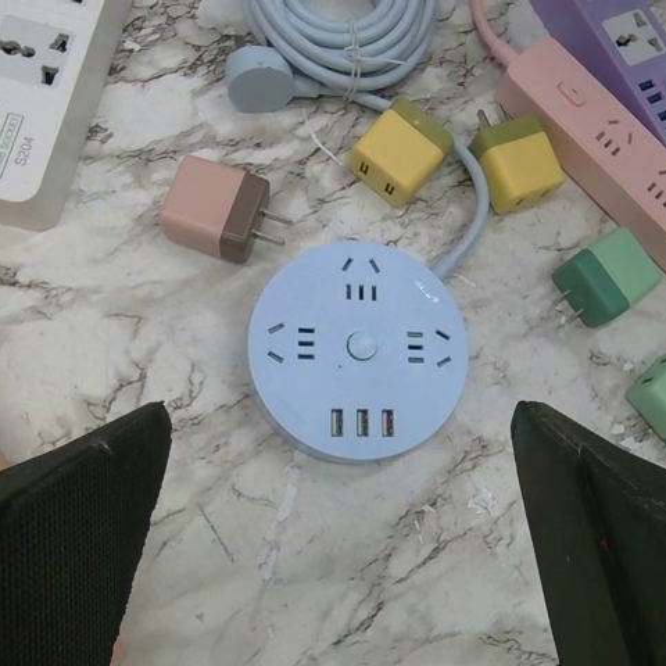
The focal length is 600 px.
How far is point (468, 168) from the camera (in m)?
0.342
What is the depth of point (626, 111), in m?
0.356
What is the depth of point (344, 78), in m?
0.324
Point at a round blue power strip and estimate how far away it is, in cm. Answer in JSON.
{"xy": [358, 332], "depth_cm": 28.9}
